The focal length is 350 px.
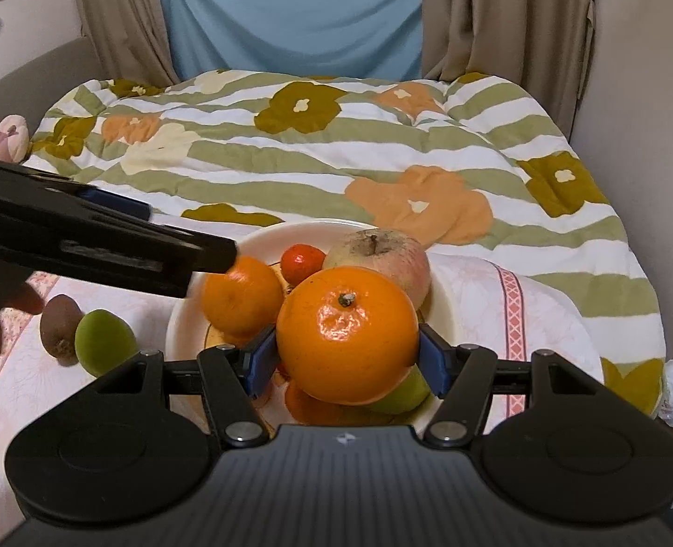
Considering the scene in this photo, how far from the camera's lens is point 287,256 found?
260mm

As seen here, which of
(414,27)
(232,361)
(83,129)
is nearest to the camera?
(232,361)

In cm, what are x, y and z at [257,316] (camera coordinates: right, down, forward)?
(-5.2, 2.9, 22.3)

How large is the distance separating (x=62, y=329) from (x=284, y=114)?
2.607 feet

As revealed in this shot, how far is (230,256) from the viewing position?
0.166m

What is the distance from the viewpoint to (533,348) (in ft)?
0.750

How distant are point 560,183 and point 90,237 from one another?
79.8cm

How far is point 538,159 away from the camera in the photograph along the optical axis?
0.709 metres

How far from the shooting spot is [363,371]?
11.1 centimetres

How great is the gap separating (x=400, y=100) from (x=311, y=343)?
0.967 metres

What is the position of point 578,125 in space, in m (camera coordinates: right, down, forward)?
(0.904, -0.535, 0.975)

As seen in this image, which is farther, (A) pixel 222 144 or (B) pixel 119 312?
(A) pixel 222 144

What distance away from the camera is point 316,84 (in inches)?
34.94

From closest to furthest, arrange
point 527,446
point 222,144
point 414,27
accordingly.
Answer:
point 527,446 → point 222,144 → point 414,27

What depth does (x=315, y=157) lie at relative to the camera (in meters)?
0.737

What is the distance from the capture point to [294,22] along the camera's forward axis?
113.4 cm

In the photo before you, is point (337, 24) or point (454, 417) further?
point (337, 24)

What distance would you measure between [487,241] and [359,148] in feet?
1.125

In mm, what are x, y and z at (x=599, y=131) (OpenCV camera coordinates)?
(872, -454, 832)

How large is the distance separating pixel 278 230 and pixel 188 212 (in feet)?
1.548

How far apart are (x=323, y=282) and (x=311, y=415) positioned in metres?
0.095

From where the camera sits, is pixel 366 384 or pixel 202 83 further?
pixel 202 83

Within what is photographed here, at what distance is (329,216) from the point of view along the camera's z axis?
606mm
